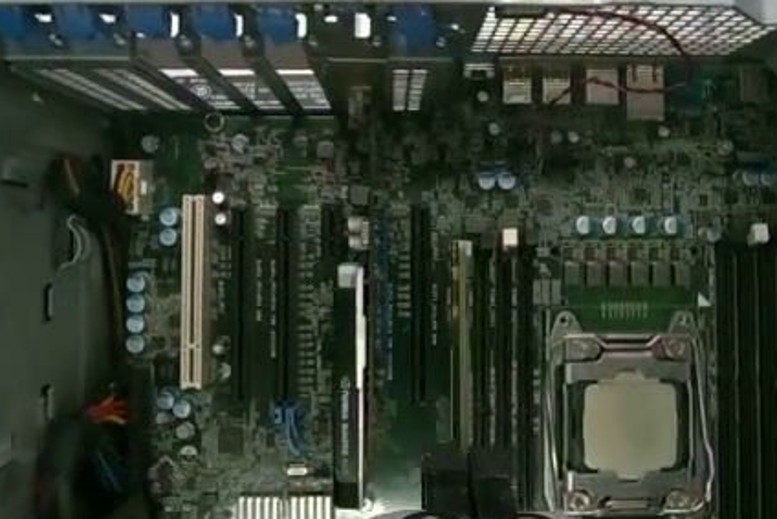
- Before the grasp: does the CPU socket fit within a 0.2 metres grip aperture? Answer yes or no.
- yes
